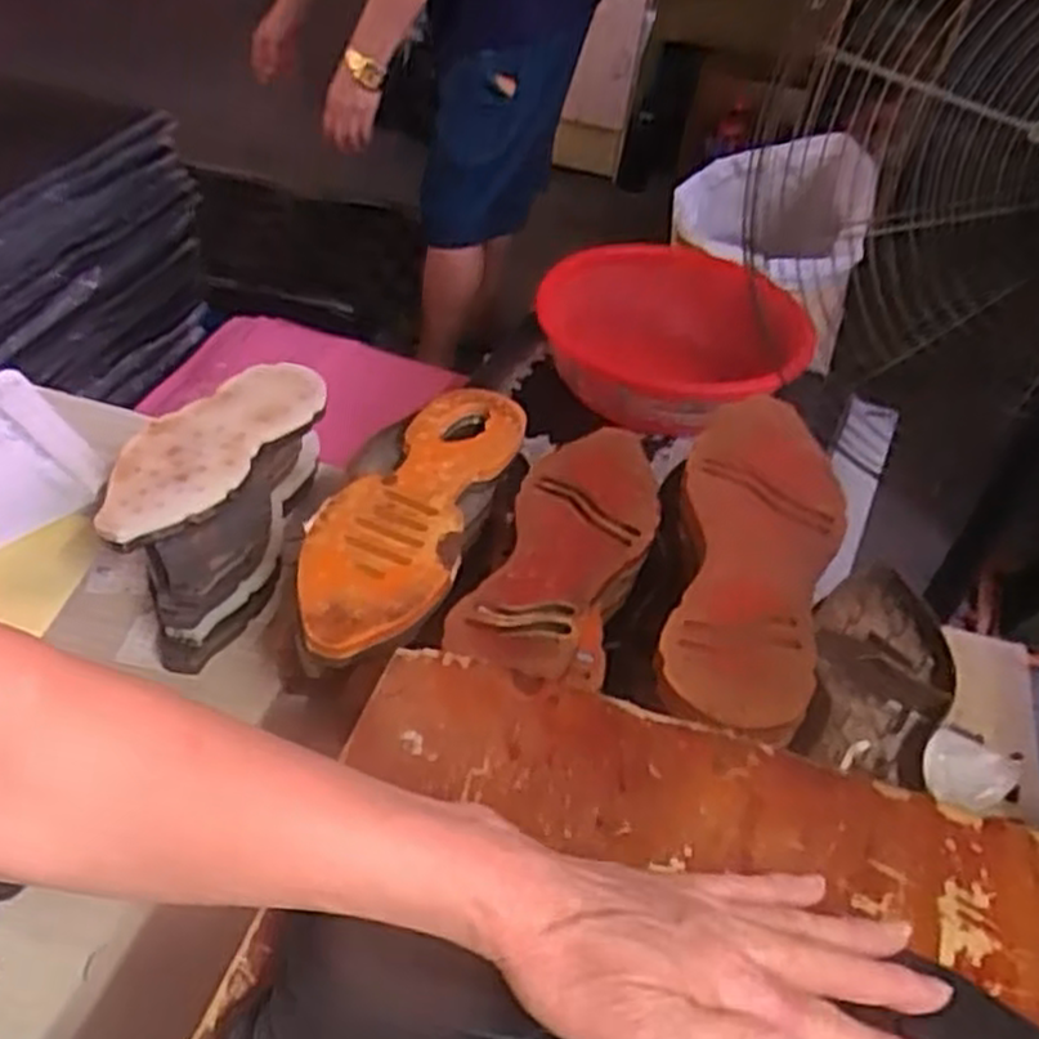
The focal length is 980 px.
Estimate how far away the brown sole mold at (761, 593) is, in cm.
66.3
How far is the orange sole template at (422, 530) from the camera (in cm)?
68.9
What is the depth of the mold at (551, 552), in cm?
67.4
